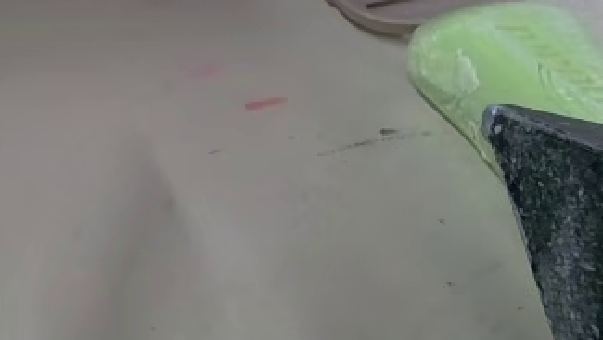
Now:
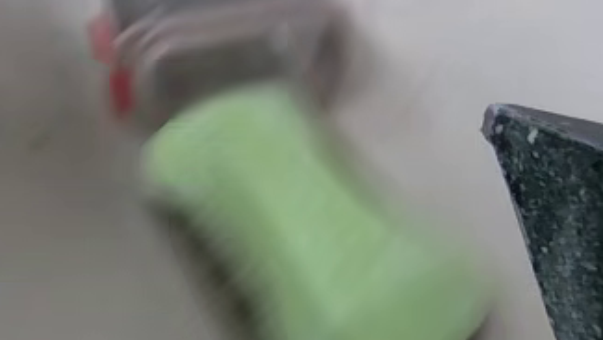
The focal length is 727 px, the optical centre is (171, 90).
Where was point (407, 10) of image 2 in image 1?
out of view
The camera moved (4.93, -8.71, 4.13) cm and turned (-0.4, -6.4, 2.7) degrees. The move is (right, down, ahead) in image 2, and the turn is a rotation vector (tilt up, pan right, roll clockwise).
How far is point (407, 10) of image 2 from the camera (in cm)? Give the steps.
Same point in image 1: out of view, so can't triangulate
Depth by eye ≈ 27.8 cm
